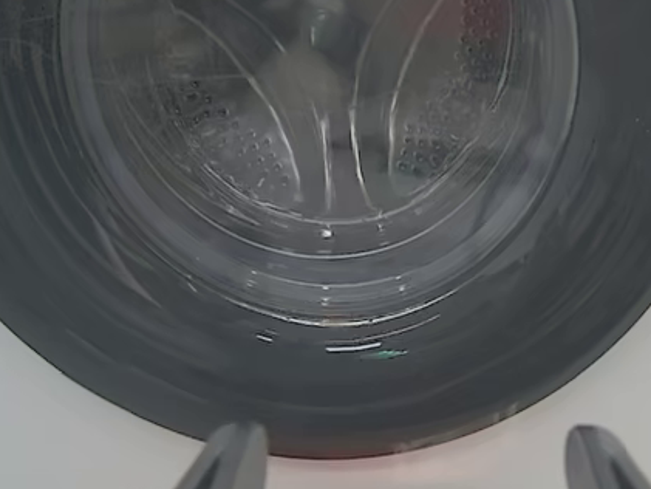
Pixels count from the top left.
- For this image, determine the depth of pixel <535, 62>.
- 45.5 cm
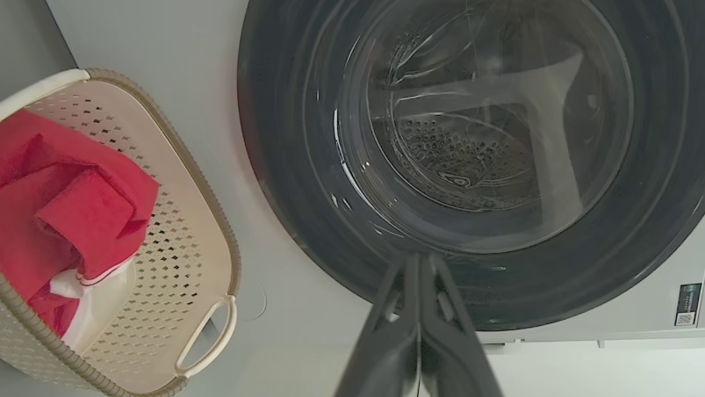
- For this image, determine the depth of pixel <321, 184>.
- 45.5 cm
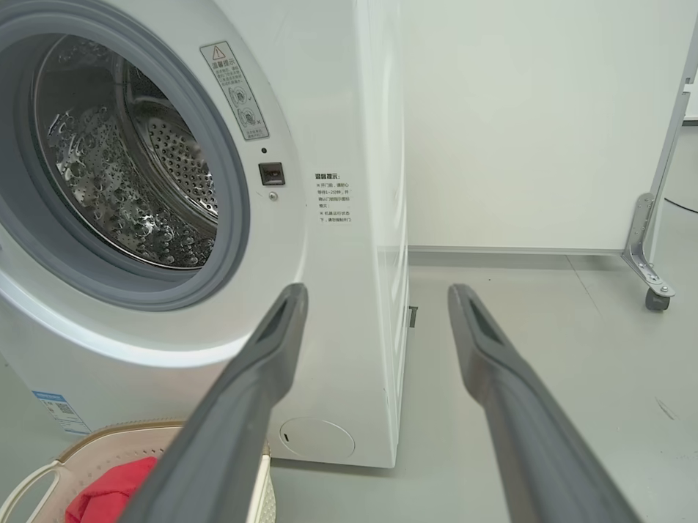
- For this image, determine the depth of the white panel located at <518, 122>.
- 78.9 cm
